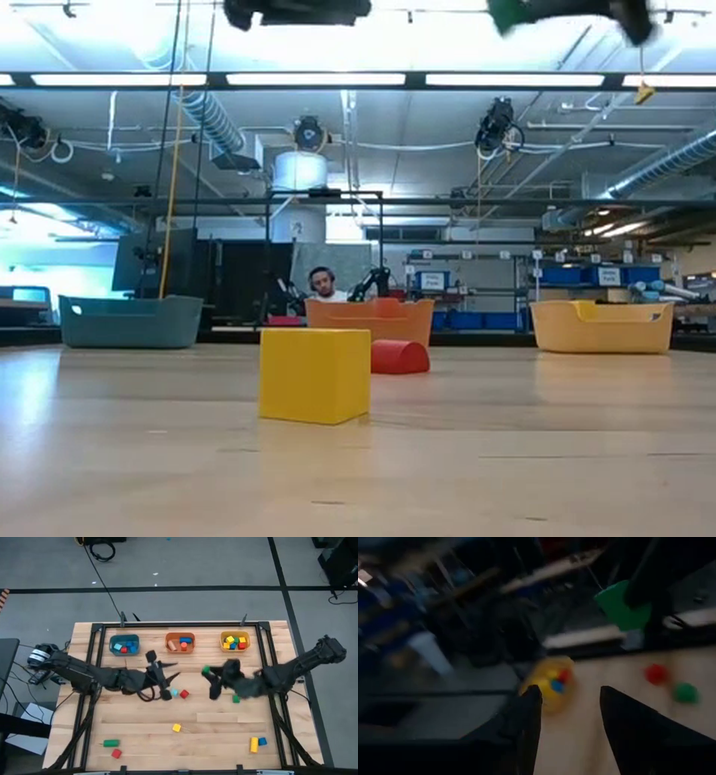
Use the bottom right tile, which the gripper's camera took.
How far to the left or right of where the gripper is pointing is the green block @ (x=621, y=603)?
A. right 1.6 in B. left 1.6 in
A.
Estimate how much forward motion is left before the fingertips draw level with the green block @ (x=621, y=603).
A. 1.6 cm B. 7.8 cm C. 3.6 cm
B.
